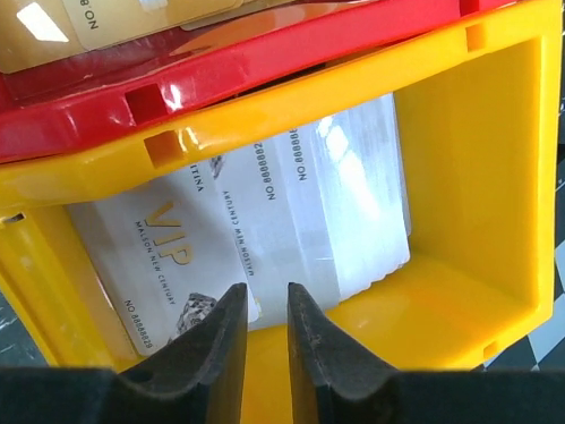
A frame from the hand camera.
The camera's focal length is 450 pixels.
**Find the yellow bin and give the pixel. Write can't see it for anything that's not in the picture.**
<486, 185>

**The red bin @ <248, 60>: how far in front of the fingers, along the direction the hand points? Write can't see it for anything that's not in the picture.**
12 mm

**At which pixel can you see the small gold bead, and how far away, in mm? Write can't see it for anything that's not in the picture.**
can't see it

